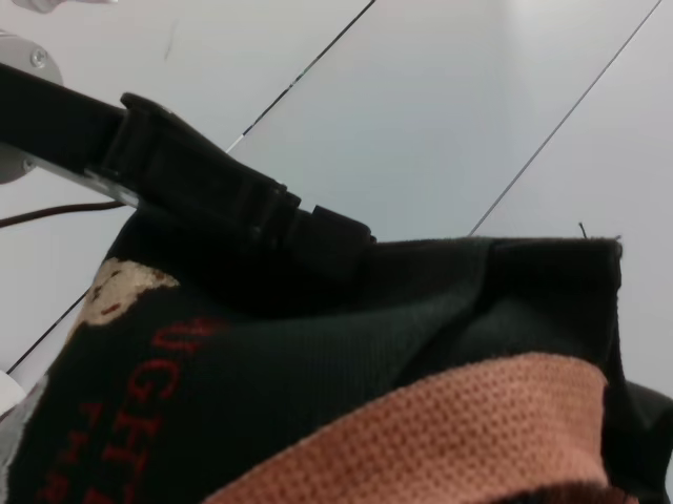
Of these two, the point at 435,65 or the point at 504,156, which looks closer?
the point at 504,156

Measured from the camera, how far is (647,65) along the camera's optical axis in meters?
0.716

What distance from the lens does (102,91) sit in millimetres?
754

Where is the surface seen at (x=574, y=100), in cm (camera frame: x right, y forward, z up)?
(25.8, 71.8, 17.2)

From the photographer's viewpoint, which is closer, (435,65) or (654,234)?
(654,234)

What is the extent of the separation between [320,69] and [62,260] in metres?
0.423

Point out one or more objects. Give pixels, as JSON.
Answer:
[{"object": "bag", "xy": [314, 345]}]

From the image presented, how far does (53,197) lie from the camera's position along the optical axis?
30.17 inches

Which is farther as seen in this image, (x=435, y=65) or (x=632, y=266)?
(x=435, y=65)

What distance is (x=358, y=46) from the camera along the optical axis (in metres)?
0.892

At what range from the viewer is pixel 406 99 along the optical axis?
31.48 inches

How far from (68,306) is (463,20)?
2.083ft

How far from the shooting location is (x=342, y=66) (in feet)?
2.885

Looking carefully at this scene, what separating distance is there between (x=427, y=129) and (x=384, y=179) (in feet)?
0.278

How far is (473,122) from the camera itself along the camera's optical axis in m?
0.744

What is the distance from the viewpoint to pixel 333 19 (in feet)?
3.006

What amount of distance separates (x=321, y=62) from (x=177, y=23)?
0.205 m

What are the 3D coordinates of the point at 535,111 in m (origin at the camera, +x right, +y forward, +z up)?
(0.218, 0.726, 0.161)
